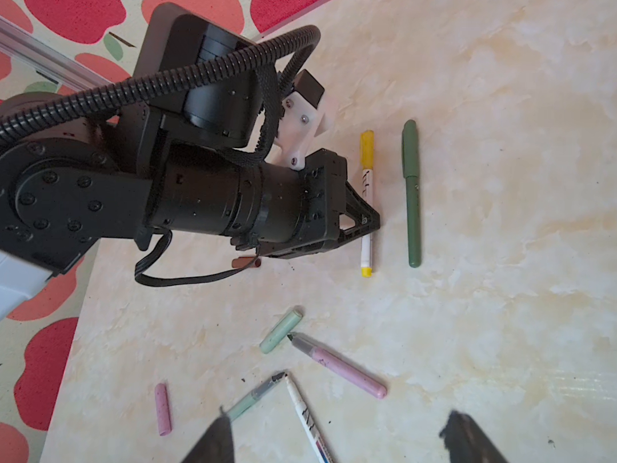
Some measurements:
Q: Suppose a hand presses on the camera-view right side of the pale green pen @ (254, 398) and shoves it sideways; will the pale green pen @ (254, 398) go away from the gripper or toward the gripper?
A: away from the gripper
Q: If you swept your eyes down from the top edge of the picture, which of the pale green cap @ (281, 331) or the bare white pen @ (321, 448) would you come to first?
A: the pale green cap
